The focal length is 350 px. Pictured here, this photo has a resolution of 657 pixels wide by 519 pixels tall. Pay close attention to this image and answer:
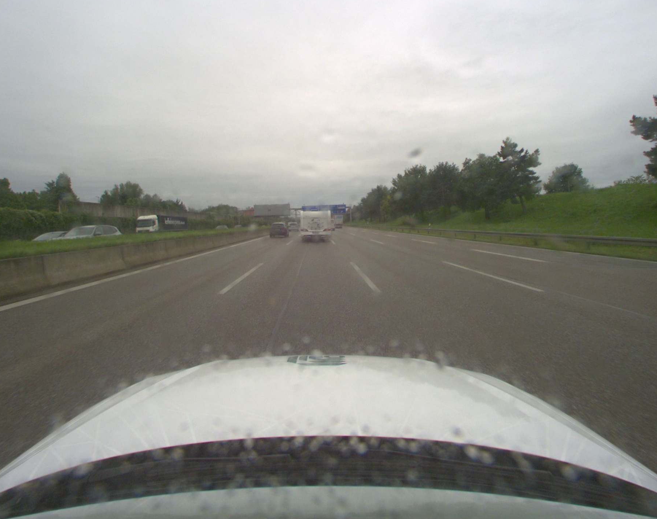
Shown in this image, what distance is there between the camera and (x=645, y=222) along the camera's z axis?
26.3 meters

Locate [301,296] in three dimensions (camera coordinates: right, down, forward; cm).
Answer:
(-60, 75, 758)

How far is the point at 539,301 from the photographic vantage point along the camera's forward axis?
7.03 m

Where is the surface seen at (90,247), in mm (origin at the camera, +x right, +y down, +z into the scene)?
(-7208, -356, 10359)

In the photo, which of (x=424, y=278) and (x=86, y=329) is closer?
(x=86, y=329)

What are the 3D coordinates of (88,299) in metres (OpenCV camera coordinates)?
(-5.11, 0.81, 7.37)

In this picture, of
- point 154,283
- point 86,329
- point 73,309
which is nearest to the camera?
point 86,329

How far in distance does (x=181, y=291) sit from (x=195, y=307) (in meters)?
1.80

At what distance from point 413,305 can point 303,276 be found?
445cm

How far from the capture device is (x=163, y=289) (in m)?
8.15

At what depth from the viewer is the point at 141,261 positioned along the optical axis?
12.9m

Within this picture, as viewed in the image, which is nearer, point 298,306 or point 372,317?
point 372,317

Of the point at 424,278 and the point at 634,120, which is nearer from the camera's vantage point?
the point at 424,278

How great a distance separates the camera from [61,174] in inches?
2055

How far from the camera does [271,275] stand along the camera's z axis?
414 inches

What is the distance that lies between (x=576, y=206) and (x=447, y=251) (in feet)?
92.5

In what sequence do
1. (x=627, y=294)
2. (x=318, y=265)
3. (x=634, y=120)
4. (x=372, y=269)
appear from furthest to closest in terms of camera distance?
1. (x=634, y=120)
2. (x=318, y=265)
3. (x=372, y=269)
4. (x=627, y=294)

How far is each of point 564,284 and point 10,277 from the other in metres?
12.6

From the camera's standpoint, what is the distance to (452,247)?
834 inches

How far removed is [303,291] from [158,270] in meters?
6.20

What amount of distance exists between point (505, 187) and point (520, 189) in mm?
1800

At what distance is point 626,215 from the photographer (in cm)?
2954

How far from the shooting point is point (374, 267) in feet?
40.6
